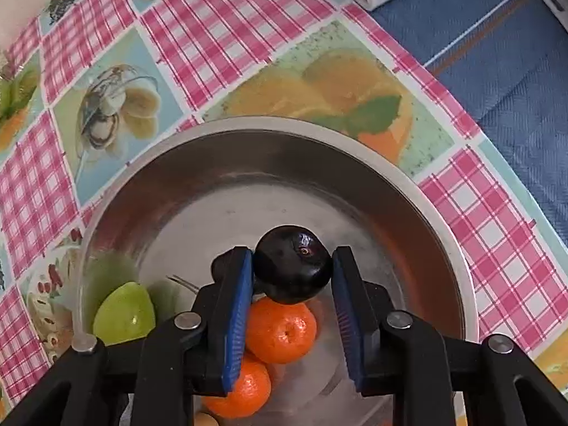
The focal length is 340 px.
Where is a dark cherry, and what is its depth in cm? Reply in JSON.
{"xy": [291, 262], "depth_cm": 11.3}
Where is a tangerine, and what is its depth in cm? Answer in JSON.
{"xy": [251, 390], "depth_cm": 14.5}
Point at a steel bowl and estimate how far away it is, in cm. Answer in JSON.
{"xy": [207, 190], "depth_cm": 20.3}
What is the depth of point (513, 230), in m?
0.158
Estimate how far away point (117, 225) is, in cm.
19.4
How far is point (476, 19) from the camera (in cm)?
19.2
